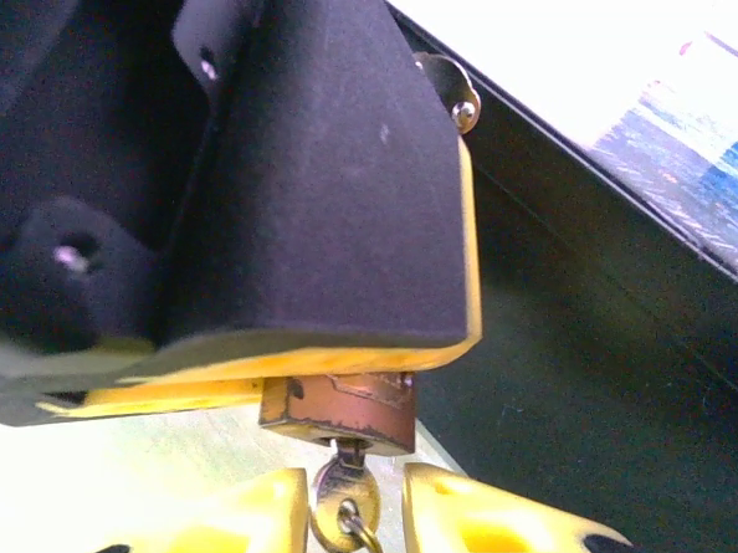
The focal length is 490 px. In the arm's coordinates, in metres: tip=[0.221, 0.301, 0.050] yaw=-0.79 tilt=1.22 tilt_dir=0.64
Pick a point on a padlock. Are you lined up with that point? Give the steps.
Padlock: at (319, 409)
Where the gripper would land if lowered straight down: (355, 488)
Error right in the image ≈ -0.015 m
Error up in the image ≈ 0.002 m
Image right, in the arm's axes = (cos(yaw), sin(yaw)) = (cos(-0.79), sin(-0.79)) = (0.704, -0.710)
Image up, in the arm's axes = (-sin(yaw), cos(yaw)) = (0.710, 0.704)
Move = error right × image right + error up × image up = -0.015 × (0.704, -0.710) + 0.002 × (0.710, 0.704) = (-0.009, 0.012) m
Goal = tip + move = (0.221, 0.301) + (-0.009, 0.012) = (0.212, 0.313) m
Distance to move = √((-0.009)² + 0.012²) = 0.015 m
Lined up (within 0.02 m)? 0.015 < 0.02, so yes
